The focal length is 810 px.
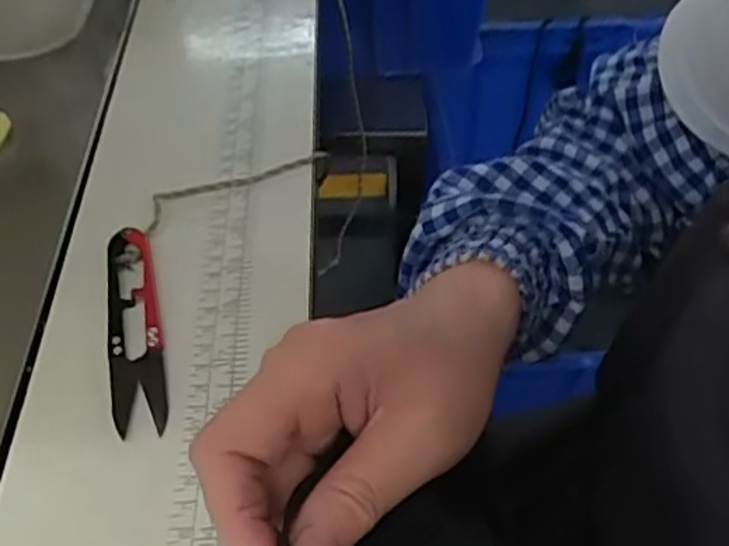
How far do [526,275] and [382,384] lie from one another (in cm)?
9.2

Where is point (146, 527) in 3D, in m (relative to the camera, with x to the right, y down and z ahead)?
(-0.078, 0.091, 0.288)

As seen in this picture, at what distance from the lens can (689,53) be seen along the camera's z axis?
0.353 metres

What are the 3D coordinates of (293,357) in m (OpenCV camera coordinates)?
(-0.022, 0.026, 0.247)

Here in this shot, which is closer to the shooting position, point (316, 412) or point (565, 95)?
point (316, 412)

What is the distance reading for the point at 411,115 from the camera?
910 mm

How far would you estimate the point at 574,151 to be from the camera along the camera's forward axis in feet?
1.298

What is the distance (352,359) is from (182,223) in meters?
0.182

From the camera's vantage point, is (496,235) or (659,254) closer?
(496,235)

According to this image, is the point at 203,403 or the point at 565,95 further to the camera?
the point at 565,95

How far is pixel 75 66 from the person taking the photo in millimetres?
541

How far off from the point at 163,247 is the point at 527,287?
17.5 cm

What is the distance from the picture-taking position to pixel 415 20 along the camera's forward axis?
78.2cm

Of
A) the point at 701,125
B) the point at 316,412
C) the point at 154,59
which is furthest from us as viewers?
the point at 154,59

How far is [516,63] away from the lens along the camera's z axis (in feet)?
3.986

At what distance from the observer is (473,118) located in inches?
45.69

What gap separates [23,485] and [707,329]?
254mm

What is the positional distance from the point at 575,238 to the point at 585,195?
6.1 cm

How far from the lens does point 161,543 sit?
284 millimetres

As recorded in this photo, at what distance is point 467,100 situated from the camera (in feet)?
3.718

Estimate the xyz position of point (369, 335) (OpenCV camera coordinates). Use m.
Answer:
(0.002, 0.020, 0.261)

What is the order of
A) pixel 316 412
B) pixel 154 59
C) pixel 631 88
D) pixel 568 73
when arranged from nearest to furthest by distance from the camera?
pixel 316 412
pixel 631 88
pixel 154 59
pixel 568 73

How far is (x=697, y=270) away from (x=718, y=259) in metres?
0.013
